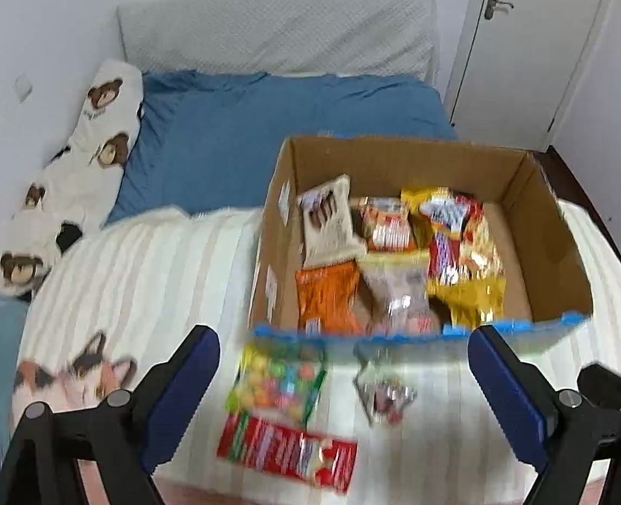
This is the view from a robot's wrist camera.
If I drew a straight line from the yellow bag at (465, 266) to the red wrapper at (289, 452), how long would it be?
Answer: 11.0 inches.
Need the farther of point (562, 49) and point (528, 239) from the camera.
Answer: Point (562, 49).
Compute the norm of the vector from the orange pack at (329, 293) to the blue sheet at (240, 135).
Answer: 35.4 inches.
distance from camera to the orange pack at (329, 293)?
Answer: 14.3 inches.
